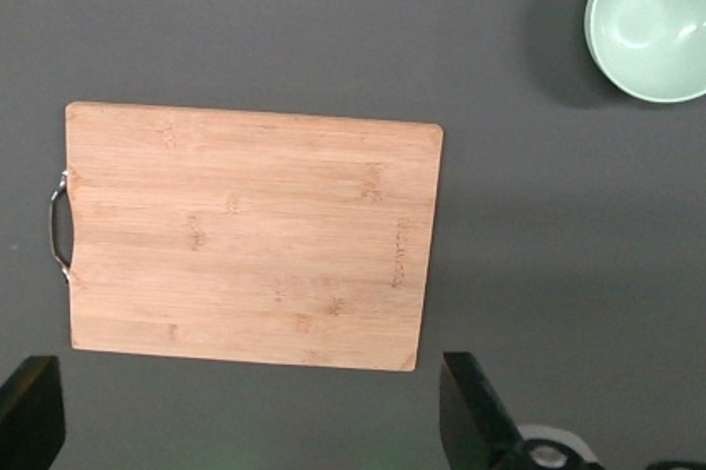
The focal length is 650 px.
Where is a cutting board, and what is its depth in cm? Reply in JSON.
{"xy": [243, 236], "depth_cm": 59.6}
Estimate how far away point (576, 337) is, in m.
0.622
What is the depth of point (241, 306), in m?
0.612
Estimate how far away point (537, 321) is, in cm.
61.9
